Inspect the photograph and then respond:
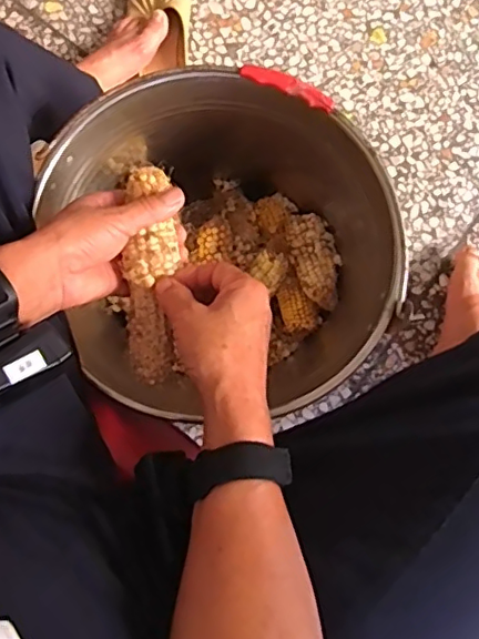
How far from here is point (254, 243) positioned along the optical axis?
731mm

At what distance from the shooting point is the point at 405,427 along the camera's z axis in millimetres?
398

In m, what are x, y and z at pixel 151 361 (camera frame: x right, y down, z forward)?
(-0.069, 0.028, 0.498)

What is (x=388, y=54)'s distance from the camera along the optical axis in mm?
870

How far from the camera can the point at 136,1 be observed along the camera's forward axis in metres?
0.854

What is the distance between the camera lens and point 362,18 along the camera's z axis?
87.2cm

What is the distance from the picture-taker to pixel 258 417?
40.7 centimetres

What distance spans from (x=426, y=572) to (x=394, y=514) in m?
0.033

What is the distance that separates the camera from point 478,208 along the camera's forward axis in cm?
85.3

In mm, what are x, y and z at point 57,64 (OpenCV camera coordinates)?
(-197, -278, 639)

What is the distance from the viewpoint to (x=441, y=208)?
853 mm

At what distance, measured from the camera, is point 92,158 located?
60.1cm

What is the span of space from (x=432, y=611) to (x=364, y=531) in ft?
0.174

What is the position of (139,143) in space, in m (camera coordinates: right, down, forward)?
(-0.109, -0.194, 0.651)
